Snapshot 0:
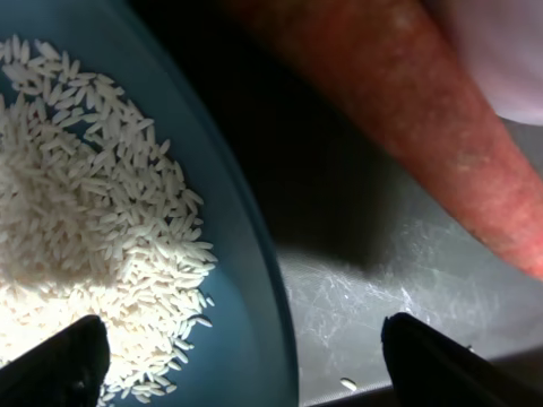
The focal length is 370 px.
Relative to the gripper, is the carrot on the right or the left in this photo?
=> right
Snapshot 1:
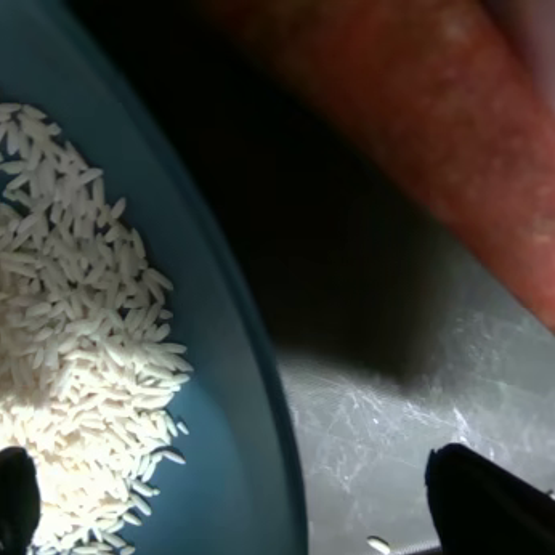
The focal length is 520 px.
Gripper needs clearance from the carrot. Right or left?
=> left
